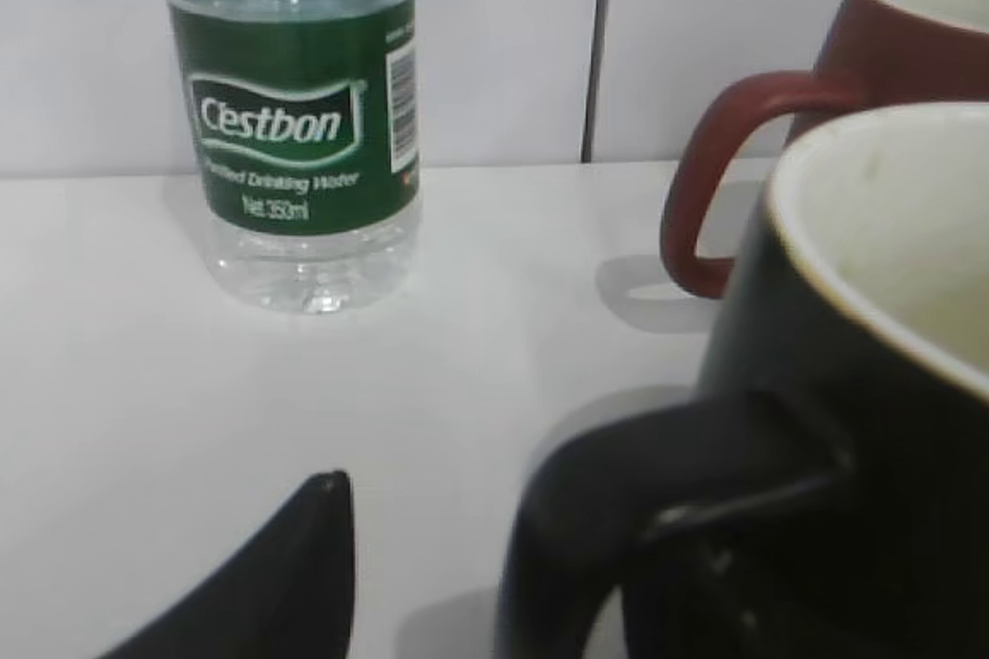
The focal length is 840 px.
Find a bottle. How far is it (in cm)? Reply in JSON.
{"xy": [292, 16], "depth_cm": 18.6}
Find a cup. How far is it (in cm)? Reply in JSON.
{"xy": [923, 24], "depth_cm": 17.3}
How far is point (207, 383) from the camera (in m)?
0.204
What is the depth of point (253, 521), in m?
0.169
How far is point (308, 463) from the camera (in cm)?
18.2
